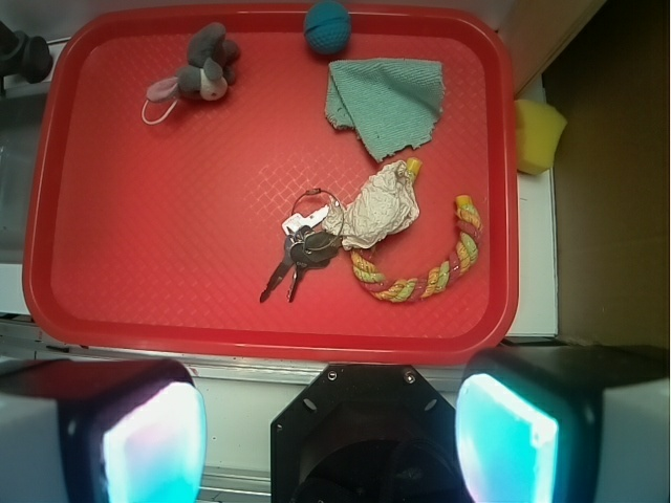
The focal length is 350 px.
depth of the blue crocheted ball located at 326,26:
26.3 cm
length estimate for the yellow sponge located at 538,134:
5.6 cm
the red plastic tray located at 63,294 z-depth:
27.4 cm
